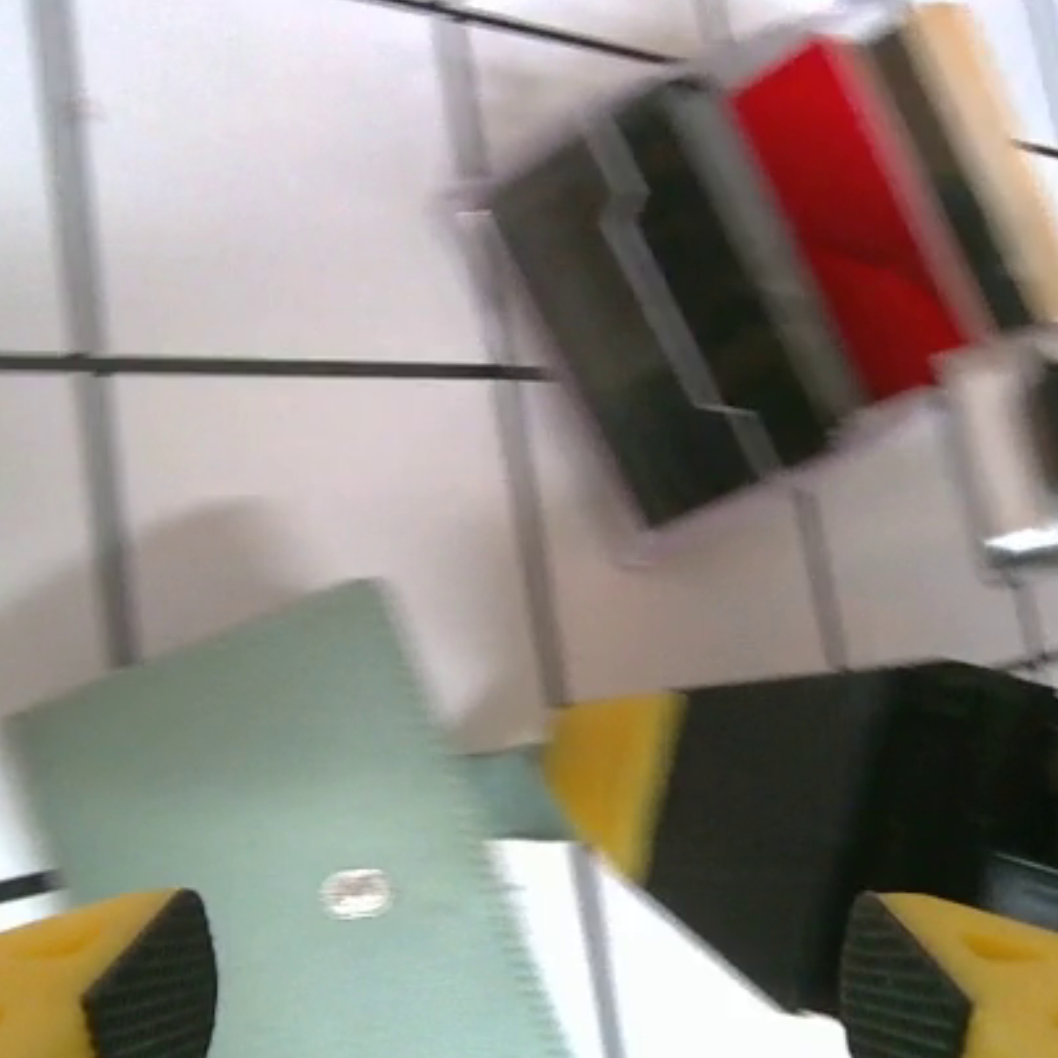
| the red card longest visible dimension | 8.1 cm |
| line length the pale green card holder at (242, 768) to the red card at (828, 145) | 19.6 cm |
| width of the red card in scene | 3.2 cm |
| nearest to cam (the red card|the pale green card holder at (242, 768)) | the pale green card holder |
